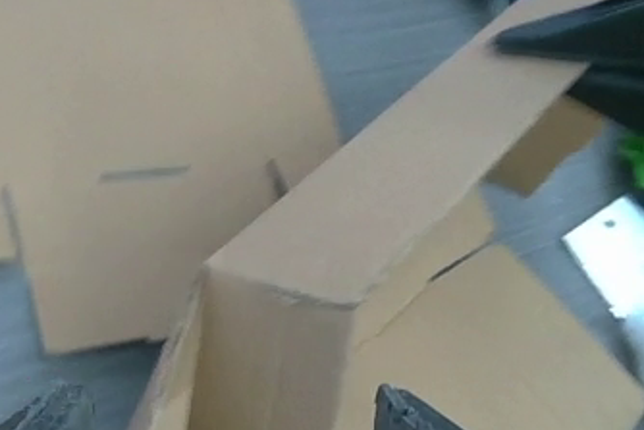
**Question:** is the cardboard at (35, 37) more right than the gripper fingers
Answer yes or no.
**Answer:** no

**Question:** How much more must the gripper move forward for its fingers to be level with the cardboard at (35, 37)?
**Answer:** 398 millimeters

